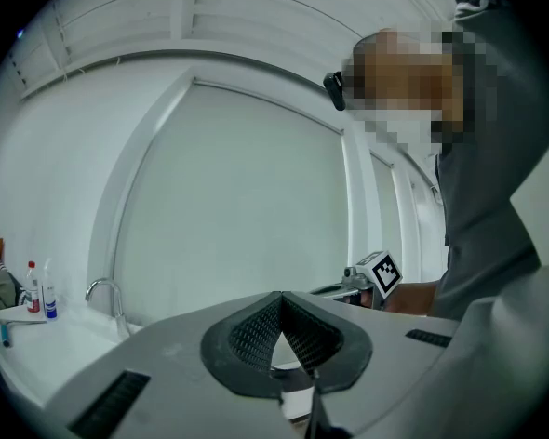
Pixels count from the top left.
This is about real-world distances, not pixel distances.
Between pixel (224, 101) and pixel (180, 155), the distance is 62.9 centimetres.
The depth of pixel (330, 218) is 102.1 centimetres.
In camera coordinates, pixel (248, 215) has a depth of 81.6 centimetres.
